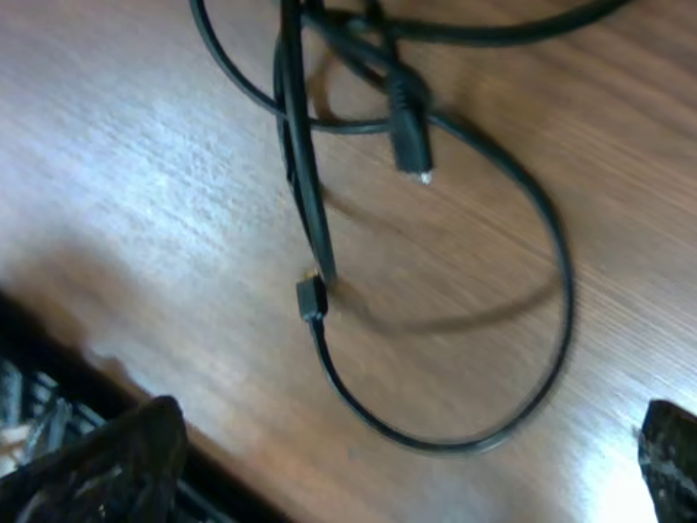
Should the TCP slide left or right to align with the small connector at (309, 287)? left
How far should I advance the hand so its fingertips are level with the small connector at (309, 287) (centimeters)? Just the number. 14.4
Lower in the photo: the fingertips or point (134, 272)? the fingertips
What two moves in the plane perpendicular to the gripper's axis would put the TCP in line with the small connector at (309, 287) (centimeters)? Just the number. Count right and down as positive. -5.5, 4.4
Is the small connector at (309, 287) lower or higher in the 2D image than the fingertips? higher
